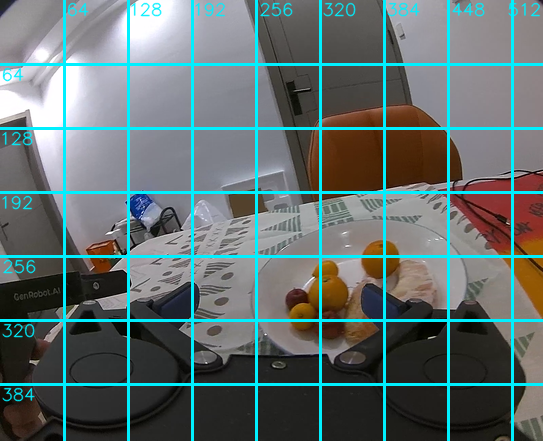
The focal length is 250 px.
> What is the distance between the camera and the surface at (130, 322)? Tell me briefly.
That's 7.3 centimeters.
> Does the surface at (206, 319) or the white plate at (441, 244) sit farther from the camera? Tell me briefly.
Looks like the surface at (206, 319).
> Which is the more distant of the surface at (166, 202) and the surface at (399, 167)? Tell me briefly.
The surface at (166, 202), by depth.
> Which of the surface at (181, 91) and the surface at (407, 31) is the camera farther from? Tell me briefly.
The surface at (181, 91) is deeper.
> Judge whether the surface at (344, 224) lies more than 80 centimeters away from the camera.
no
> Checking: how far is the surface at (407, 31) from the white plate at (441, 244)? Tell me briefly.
I get 152.4 centimeters.
